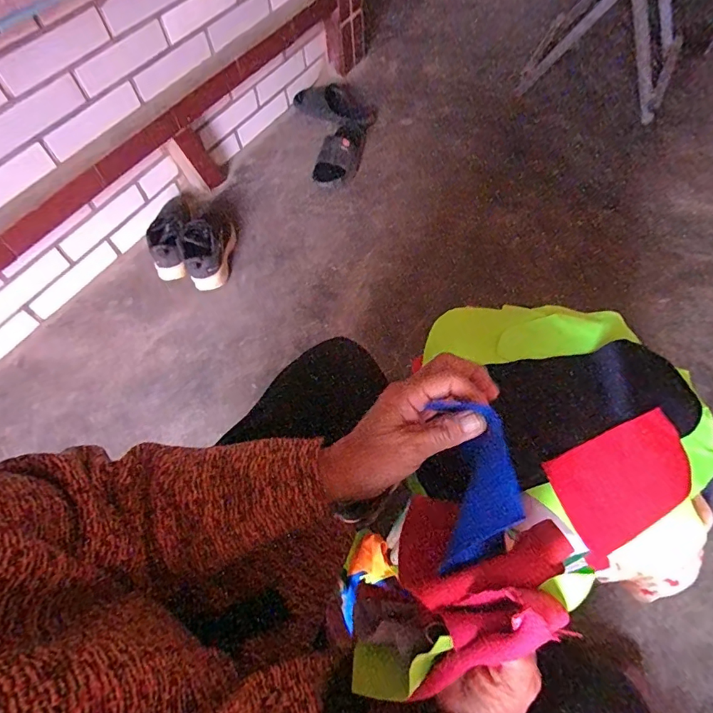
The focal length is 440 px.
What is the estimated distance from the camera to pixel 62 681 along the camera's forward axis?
17.4 centimetres

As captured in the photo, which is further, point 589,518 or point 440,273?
point 440,273

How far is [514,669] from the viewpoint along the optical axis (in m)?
0.29

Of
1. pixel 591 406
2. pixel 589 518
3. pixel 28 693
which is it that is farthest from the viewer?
pixel 591 406

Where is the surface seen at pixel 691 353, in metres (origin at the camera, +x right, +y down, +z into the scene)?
(0.732, -0.006, 0.972)

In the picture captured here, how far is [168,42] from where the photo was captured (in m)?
1.01

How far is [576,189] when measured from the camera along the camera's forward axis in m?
1.23

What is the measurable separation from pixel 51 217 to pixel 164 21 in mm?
499

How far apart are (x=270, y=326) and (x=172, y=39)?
0.68m

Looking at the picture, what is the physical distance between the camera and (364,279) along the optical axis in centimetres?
109.9

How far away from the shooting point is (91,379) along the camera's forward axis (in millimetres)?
1012

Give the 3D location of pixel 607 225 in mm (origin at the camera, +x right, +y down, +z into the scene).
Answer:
(654, -342, 1158)

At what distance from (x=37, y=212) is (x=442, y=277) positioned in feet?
2.89

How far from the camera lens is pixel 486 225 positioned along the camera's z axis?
46.04 inches

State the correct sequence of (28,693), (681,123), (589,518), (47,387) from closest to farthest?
(28,693) < (589,518) < (47,387) < (681,123)

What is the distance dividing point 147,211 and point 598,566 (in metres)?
1.22

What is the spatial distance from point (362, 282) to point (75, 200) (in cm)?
65.7

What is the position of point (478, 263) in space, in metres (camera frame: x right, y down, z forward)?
(0.306, -0.233, 1.111)

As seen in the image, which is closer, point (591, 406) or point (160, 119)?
point (591, 406)

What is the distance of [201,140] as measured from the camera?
1.18 meters

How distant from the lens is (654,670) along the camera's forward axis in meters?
0.70

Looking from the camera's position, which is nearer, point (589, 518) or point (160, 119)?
point (589, 518)

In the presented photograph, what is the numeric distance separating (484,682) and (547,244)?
1.07 m
